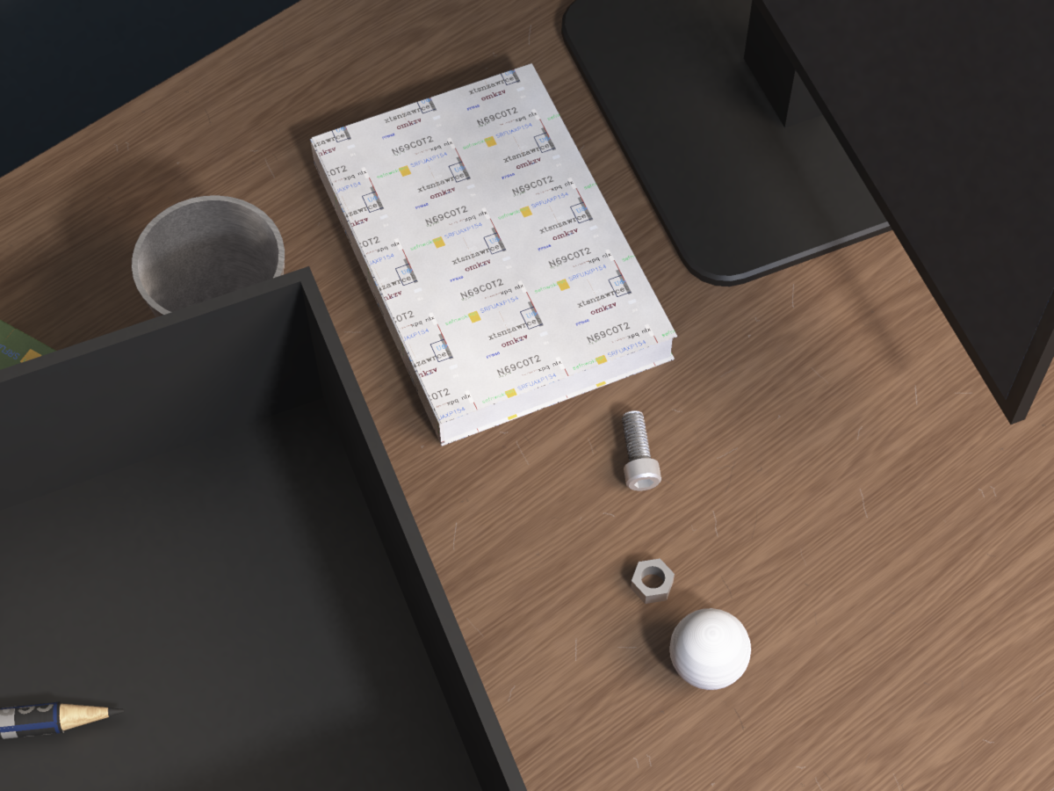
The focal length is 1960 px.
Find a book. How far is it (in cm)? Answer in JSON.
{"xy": [491, 253], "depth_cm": 107.4}
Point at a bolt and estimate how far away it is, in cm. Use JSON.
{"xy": [638, 454], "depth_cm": 102.6}
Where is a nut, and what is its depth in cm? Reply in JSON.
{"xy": [653, 569], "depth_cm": 100.3}
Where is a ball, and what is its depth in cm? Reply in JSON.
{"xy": [710, 649], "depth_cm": 94.7}
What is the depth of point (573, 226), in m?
1.08
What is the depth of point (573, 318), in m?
1.05
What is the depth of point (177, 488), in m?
1.03
